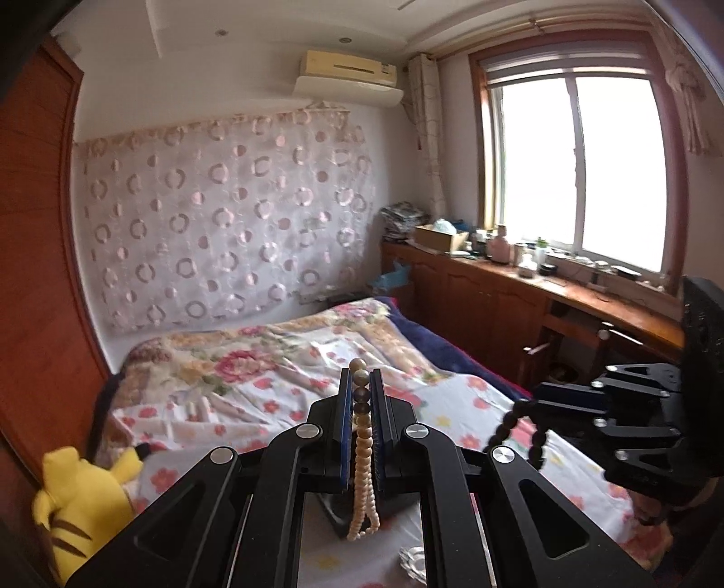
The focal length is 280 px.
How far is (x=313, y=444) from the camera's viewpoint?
0.074 m

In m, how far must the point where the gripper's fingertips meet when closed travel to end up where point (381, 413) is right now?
0.045

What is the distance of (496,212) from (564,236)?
590 millimetres

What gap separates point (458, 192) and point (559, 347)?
4.532ft

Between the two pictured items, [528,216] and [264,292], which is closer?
[528,216]

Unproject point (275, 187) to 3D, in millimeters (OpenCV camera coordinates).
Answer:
(-618, -867, 1800)

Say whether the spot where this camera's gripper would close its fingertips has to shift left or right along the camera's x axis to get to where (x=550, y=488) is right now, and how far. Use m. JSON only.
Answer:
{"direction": "right", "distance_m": 0.047}

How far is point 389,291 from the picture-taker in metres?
1.962

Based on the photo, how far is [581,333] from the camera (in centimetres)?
100.0

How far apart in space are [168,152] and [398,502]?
2154mm

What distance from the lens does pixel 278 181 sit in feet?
5.888

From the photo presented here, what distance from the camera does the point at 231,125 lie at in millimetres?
1480

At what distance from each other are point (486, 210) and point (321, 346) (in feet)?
5.048

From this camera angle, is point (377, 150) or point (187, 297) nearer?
point (187, 297)

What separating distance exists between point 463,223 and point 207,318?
6.862 ft

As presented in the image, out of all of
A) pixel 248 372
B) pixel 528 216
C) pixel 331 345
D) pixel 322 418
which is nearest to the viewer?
pixel 322 418

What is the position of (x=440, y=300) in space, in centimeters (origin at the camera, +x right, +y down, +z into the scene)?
(54.1, -4.9, 186.7)

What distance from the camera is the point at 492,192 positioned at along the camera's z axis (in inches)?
70.59

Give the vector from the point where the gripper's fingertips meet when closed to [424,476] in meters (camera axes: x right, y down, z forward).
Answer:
(0.017, 0.011, -0.067)

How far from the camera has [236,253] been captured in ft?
6.038

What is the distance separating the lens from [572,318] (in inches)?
42.25

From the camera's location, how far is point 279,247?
6.492 ft

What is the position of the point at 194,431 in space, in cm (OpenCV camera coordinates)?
(-47.2, 35.1, 62.9)

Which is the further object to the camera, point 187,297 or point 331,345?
point 187,297

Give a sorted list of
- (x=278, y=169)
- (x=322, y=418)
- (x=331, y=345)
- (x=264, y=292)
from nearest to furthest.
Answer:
(x=322, y=418)
(x=331, y=345)
(x=278, y=169)
(x=264, y=292)

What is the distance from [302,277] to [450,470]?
7.075ft

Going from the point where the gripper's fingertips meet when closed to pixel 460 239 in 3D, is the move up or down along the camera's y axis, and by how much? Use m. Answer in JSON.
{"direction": "up", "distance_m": 0.502}
